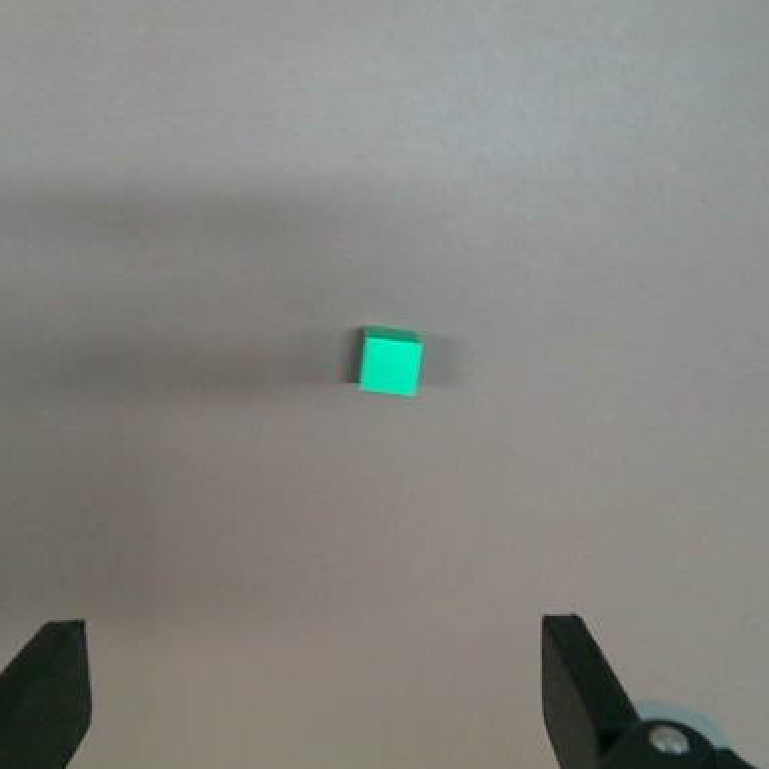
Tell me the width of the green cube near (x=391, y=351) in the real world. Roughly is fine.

4cm

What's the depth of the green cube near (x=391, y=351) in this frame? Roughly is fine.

48cm

